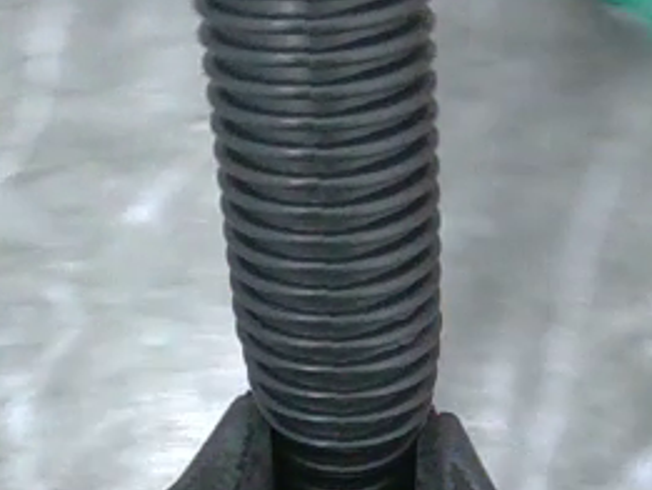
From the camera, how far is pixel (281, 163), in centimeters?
10.3
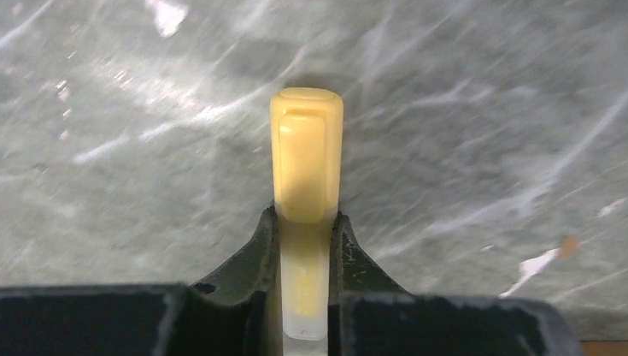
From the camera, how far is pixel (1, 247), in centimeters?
16.8
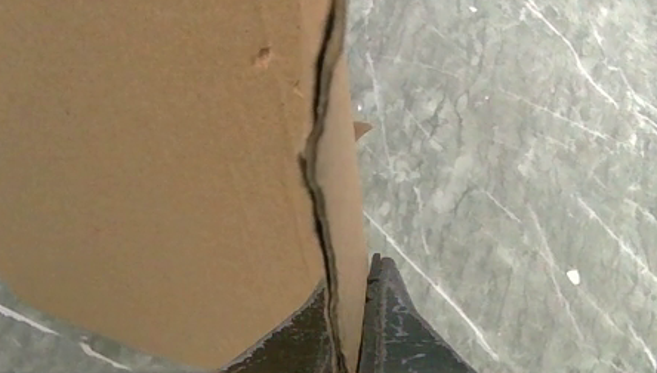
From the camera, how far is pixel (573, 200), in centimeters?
43.2
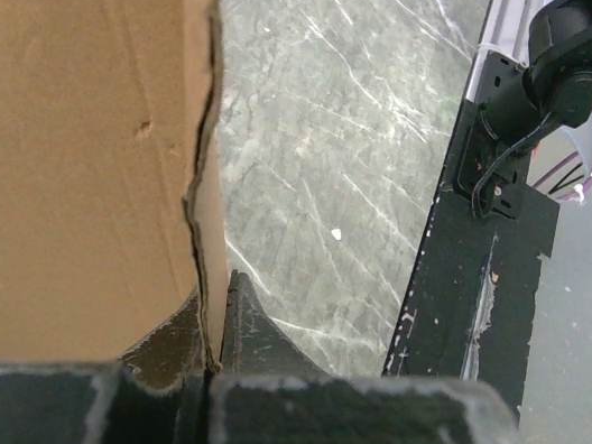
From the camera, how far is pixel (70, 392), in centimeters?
3.1
